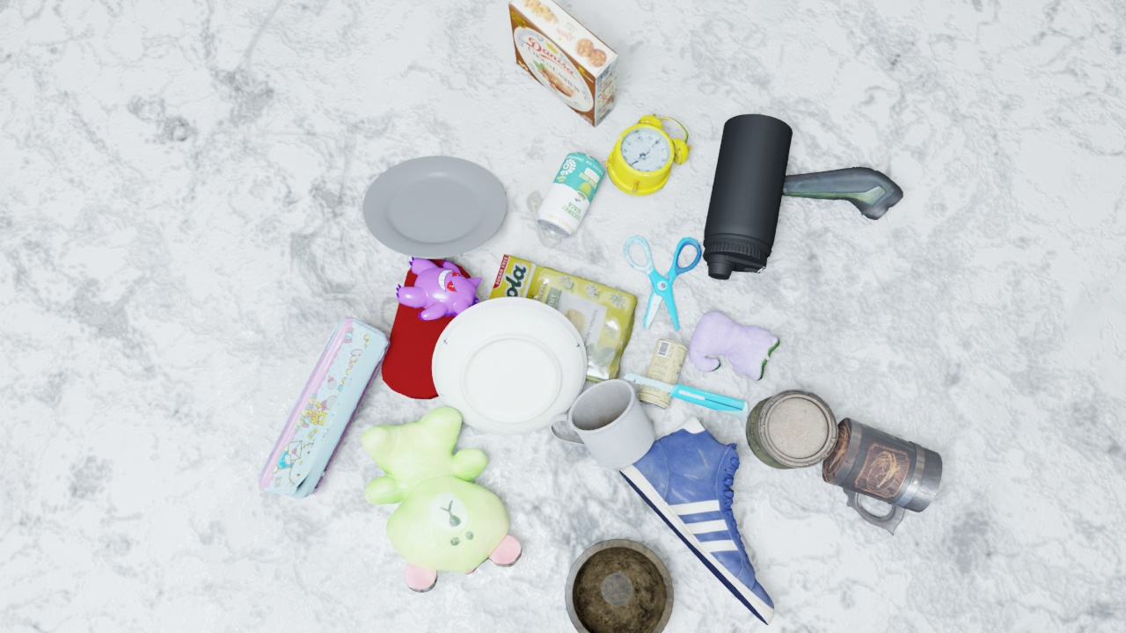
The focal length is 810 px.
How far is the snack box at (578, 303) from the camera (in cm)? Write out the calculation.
Edge pixels: (489, 296), (629, 340)
Actual span across the line of sight: about 18.1 cm
Span in pixels = sqrt((629 - 489)^2 + (340 - 296)^2) = 147 px
Distance = focal length * actual span / span in pixels = 810 * 18.1 / 147 = 99.7 cm
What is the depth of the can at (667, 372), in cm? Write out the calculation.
Edge pixels: (674, 340), (652, 405)
Actual span across the line of sight: about 8.3 cm
Span in pixels = sqrt((674 - 652)^2 + (405 - 340)^2) = 69 px
Distance = focal length * actual span / span in pixels = 810 * 8.3 / 69 = 97.4 cm
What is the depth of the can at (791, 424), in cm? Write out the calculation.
Edge pixels: (746, 429), (837, 429)
Actual span across the line of sight: about 10.8 cm
Span in pixels = 837 - 746 = 91 px
Distance = focal length * actual span / span in pixels = 810 * 10.8 / 91 = 96.1 cm
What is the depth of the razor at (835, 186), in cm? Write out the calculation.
Edge pixels: (788, 175), (895, 204)
Actual span across the line of sight: about 14.0 cm
Span in pixels = sqrt((895 - 788)^2 + (204 - 175)^2) = 111 px
Distance = focal length * actual span / span in pixels = 810 * 14.0 / 111 = 102.2 cm
